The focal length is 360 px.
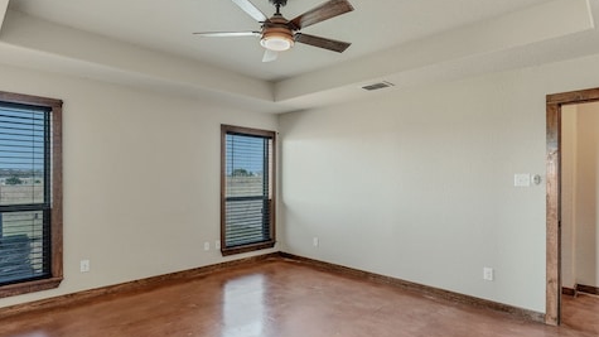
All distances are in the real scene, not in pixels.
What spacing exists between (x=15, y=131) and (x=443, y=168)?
455 cm

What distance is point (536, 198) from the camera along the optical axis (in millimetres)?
3406

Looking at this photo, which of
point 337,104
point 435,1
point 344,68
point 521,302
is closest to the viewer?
point 435,1

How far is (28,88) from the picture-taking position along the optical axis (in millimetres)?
3623

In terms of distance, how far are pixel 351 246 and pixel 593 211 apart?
2919 mm

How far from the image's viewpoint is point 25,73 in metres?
3.61

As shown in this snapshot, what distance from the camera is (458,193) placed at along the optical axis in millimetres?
3982

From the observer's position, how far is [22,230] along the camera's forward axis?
360 centimetres

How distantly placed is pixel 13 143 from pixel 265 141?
3.36 metres

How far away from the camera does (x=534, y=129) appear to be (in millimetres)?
3440

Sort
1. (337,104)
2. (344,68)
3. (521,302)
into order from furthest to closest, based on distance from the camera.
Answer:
(337,104) → (344,68) → (521,302)

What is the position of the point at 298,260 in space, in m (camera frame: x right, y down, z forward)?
(-0.02, 1.50, 5.73)

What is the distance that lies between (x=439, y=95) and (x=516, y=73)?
81 cm

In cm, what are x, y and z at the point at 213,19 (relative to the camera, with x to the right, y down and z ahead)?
(-74, -128, 312)

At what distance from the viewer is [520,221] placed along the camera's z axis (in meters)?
3.51

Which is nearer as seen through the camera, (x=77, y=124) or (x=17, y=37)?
(x=17, y=37)

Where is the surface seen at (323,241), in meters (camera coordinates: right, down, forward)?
(0.37, 1.12, 5.41)

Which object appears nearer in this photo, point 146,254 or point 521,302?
point 521,302

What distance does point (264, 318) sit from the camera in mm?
3381

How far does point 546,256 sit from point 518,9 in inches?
87.6

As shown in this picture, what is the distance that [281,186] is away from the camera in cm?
607

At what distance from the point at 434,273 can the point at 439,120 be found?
179cm
